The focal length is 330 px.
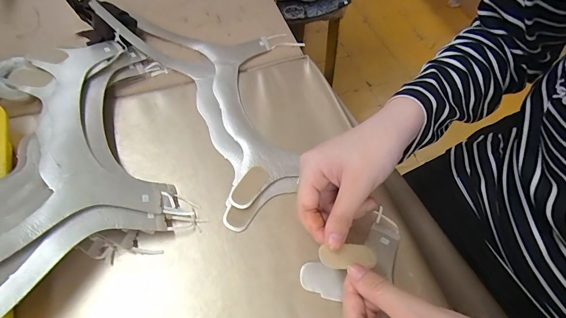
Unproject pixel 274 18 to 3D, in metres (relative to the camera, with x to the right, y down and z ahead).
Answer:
(-0.013, -0.198, 0.467)

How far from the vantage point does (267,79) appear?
41.2cm

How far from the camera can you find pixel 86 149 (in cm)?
31.1

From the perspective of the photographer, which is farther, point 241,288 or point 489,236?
point 489,236

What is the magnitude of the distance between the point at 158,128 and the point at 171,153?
1.52 inches

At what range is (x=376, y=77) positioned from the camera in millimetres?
1447

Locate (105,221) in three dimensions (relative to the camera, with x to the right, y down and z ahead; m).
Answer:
(-0.147, 0.052, 0.275)

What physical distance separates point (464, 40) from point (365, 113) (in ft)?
3.40

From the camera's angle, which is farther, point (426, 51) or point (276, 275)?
point (426, 51)

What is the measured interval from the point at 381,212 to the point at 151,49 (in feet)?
1.11

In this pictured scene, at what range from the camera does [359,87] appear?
141.1 centimetres

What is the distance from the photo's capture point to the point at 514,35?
0.33 metres

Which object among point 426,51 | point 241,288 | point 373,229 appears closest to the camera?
point 241,288

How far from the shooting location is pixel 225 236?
0.31 m

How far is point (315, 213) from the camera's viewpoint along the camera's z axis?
27.3 centimetres

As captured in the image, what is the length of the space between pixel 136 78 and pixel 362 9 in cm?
151.9

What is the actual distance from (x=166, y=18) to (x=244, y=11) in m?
0.11

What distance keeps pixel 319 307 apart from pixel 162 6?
436 mm

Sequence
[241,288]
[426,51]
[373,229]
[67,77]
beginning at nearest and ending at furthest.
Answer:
[241,288]
[373,229]
[67,77]
[426,51]

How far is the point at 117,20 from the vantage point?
39.6cm

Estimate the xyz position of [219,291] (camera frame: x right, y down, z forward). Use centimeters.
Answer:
(-5.4, 11.2, 28.1)

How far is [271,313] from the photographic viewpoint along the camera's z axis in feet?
0.90

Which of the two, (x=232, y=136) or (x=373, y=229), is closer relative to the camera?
(x=373, y=229)
